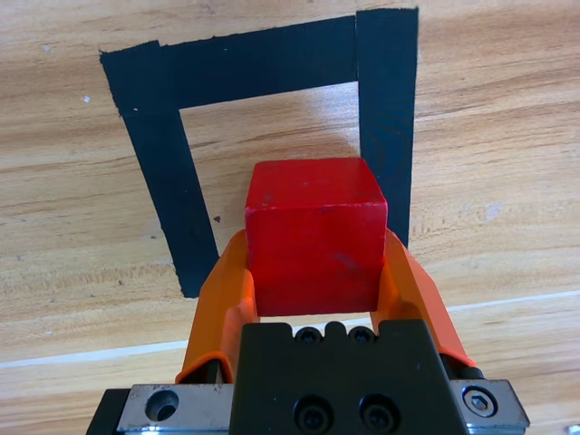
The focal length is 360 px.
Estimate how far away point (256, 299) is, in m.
0.115
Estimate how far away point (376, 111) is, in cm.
12.6
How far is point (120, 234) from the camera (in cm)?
14.6
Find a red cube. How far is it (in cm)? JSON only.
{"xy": [317, 212], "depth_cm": 9.9}
